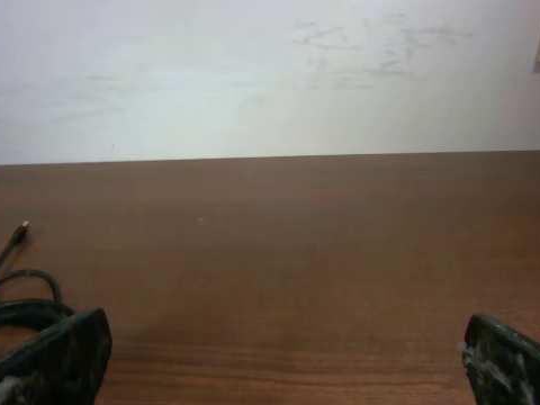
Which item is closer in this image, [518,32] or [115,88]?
[518,32]

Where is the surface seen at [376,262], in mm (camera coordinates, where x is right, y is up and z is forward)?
(110, -62, 372)

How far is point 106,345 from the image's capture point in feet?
0.31

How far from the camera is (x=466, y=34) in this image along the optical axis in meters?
0.51

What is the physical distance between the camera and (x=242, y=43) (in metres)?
0.55

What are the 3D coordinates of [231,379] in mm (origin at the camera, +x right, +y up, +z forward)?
(-28, -132, 272)

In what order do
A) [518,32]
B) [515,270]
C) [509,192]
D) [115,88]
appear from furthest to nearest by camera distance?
[115,88]
[518,32]
[509,192]
[515,270]

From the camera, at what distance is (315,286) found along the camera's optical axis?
0.35m

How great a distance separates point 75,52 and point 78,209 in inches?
10.06

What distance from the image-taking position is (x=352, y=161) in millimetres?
596

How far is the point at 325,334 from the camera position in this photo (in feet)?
0.98

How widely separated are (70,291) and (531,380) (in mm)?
399

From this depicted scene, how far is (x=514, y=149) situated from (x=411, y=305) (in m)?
0.43

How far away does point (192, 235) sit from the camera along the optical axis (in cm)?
44.5

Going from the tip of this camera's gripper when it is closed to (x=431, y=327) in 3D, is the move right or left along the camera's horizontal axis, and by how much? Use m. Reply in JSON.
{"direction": "right", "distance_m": 0.129}

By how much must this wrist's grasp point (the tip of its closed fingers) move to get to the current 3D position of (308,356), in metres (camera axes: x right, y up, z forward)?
(0.026, -0.085, 0.188)

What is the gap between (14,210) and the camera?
0.54 metres

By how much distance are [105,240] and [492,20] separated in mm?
602

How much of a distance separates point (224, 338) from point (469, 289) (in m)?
0.23

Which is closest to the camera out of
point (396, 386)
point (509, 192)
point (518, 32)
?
point (396, 386)

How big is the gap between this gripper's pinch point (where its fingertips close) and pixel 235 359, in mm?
215

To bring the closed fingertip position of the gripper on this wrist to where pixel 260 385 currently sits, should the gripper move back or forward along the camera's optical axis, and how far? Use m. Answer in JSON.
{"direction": "forward", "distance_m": 0.171}

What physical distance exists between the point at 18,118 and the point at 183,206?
37.7cm

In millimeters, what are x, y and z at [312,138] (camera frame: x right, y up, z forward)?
(72, 107, 613)

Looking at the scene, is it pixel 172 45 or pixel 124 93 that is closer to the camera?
pixel 172 45

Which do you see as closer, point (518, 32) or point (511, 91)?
point (518, 32)

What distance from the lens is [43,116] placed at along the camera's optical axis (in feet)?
2.11
